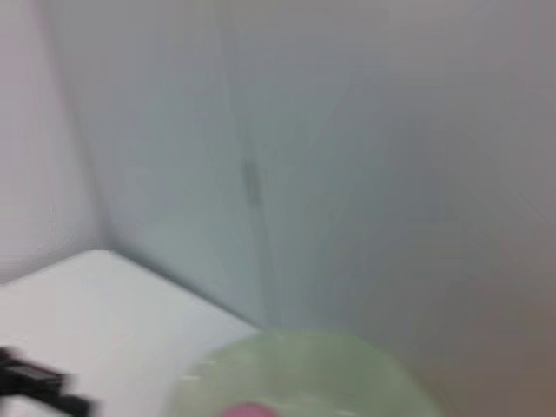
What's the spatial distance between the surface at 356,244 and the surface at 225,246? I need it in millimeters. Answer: 220 millimeters
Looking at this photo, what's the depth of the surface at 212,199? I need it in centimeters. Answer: 62.4 centimeters
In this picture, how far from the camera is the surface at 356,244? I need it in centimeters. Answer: 46.9 centimeters
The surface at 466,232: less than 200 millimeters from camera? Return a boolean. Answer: false
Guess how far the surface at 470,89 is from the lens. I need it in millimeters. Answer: 344 millimeters
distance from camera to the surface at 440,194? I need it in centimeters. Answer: 38.8 centimeters
